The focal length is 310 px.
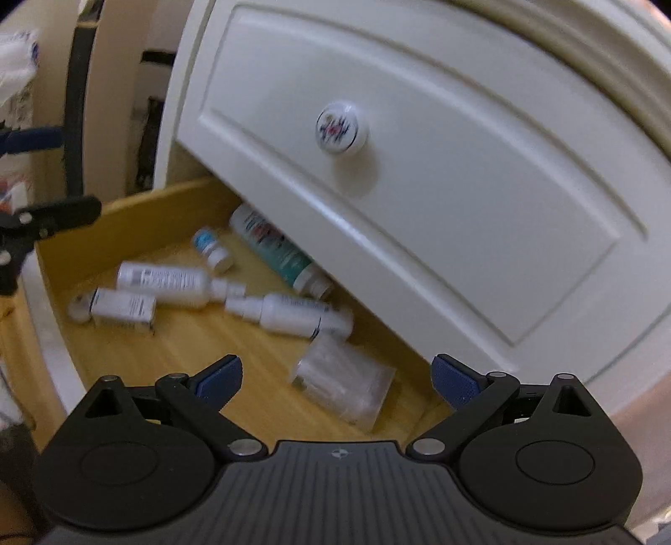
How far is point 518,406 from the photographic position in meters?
0.074

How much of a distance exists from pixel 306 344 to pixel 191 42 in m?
0.326

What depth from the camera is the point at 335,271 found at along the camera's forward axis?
0.684 feet

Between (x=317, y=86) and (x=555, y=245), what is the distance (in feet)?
0.532

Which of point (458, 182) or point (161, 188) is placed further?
point (161, 188)

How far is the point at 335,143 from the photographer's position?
0.150 meters

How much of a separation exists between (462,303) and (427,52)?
0.459ft

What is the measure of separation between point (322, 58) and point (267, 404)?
0.895 feet

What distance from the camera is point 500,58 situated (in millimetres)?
104

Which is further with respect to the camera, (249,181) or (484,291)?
(249,181)

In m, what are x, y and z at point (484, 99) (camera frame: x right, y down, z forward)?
(0.071, -0.089, 0.118)

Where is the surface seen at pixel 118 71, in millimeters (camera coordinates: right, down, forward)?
(-300, -293, 271)

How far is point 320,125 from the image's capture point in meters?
0.151

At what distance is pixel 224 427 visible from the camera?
0.063 metres

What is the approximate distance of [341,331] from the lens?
30.8 cm

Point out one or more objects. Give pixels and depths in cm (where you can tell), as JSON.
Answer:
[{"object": "teal bottle", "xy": [276, 251], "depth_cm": 35.0}, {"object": "clear plastic bag", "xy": [348, 382]}, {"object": "white spray bottle", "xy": [292, 314], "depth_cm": 29.9}, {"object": "small blue-labelled vial", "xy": [212, 247], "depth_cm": 32.7}, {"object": "small white box", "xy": [122, 310], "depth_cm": 22.8}]

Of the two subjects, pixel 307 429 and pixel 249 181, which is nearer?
pixel 249 181

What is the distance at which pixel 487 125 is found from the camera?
4.85 inches
